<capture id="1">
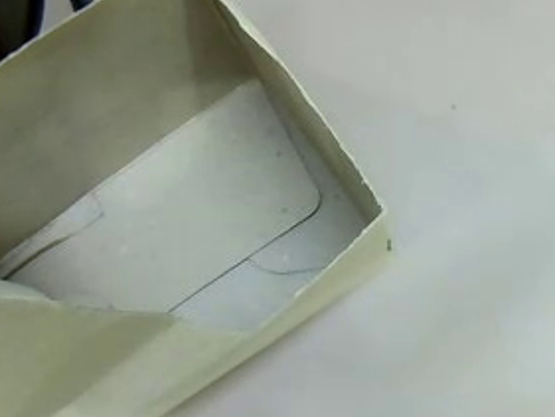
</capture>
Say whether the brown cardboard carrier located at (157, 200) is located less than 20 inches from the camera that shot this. yes
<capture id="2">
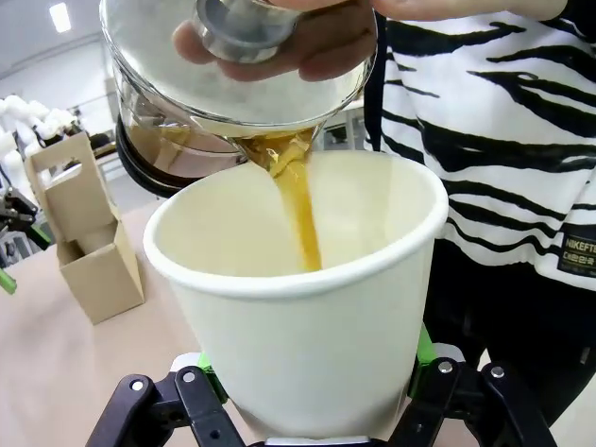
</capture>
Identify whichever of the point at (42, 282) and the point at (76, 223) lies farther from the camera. the point at (42, 282)
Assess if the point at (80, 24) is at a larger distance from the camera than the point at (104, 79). no
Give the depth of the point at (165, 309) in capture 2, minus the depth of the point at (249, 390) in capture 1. 6.0 inches
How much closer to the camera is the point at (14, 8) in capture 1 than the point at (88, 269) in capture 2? 5.0 inches
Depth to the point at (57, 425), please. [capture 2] about 9.1 inches
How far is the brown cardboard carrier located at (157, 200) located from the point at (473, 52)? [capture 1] about 4.9 inches
